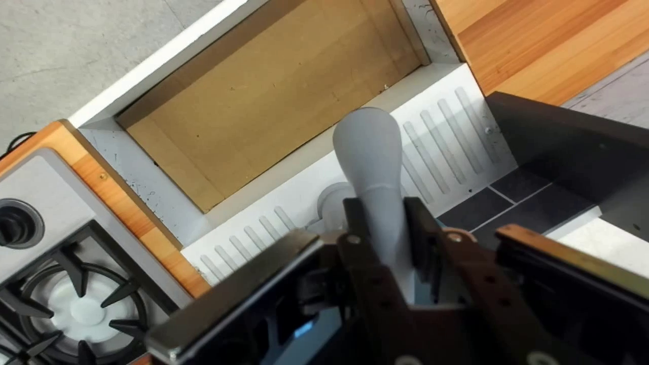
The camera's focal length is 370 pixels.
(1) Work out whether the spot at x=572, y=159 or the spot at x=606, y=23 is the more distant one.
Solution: the spot at x=606, y=23
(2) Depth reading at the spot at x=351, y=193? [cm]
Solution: 34.9 centimetres
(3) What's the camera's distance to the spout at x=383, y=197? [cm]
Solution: 16.0 centimetres
